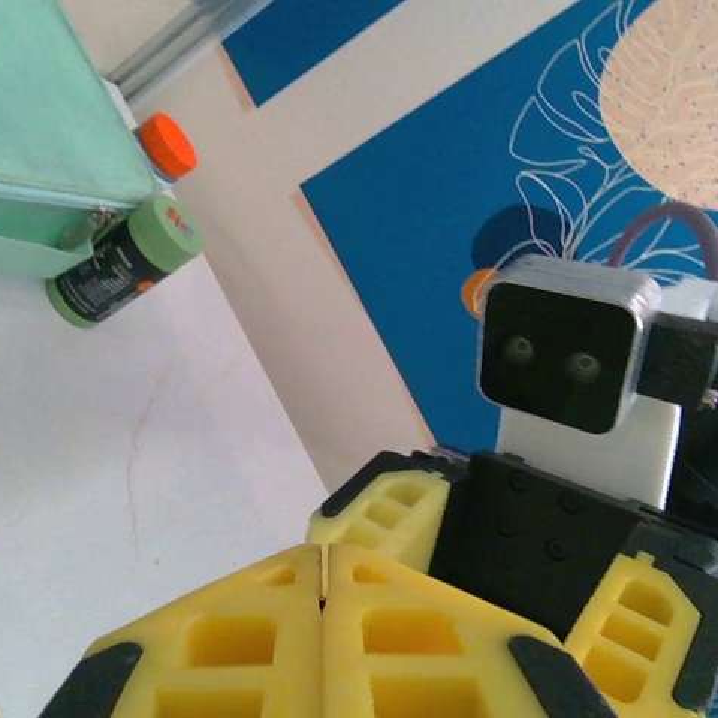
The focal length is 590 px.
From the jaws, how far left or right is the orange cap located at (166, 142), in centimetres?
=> About 12.4cm to the left.
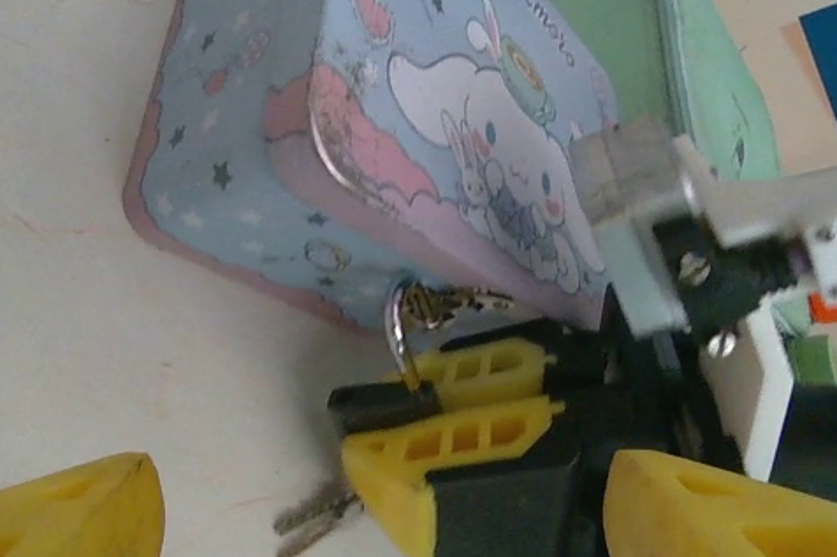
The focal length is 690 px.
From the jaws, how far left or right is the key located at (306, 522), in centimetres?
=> About 2.3cm to the left.
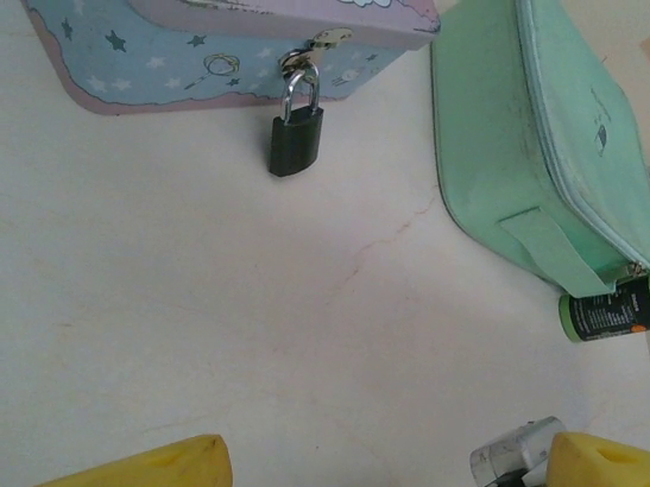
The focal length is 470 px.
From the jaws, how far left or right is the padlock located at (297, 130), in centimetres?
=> About 4.4cm to the left.
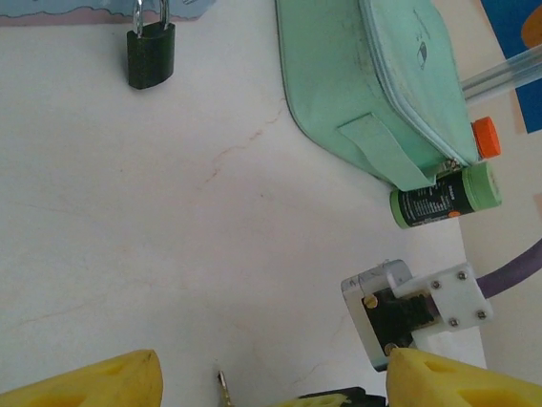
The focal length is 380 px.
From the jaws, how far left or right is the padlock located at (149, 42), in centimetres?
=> About 6.5cm to the left.
